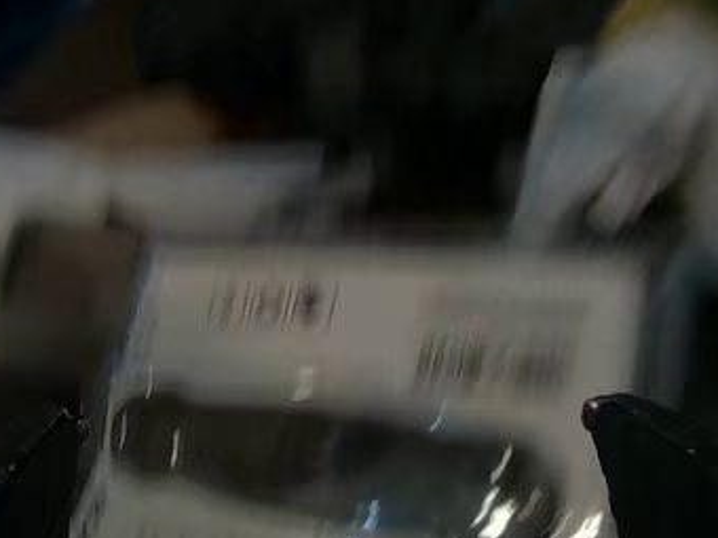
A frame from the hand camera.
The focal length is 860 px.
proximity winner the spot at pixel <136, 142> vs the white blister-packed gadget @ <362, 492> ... the white blister-packed gadget @ <362, 492>
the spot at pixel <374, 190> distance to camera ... 320 mm
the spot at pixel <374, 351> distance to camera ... 194 mm
